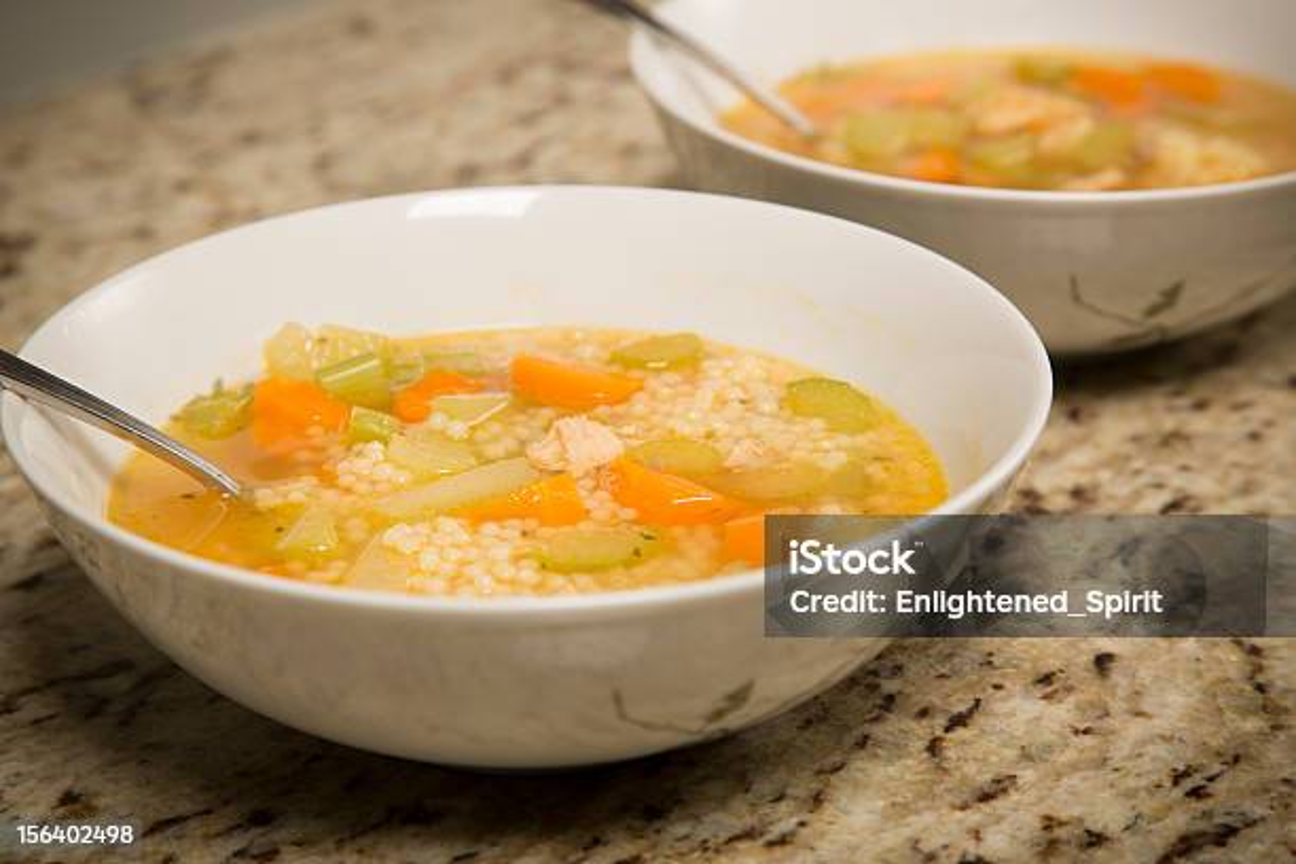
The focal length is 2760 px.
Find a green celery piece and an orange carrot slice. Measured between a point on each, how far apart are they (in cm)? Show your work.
Green celery piece: pixel (833, 403), depth ≈ 50.6 cm
Orange carrot slice: pixel (668, 496), depth ≈ 47.1 cm
Gap across the image ≈ 3.5 cm
Depth gap = 50.6 − 47.1 = 3.5 cm
Total distance = √(gap across the image² + depth gap²) = √(3.5² + 3.5²) = 4.9 cm
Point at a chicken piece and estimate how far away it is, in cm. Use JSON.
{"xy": [1023, 111], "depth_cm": 63.6}
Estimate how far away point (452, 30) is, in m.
0.841
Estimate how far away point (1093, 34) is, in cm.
70.7
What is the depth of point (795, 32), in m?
0.697
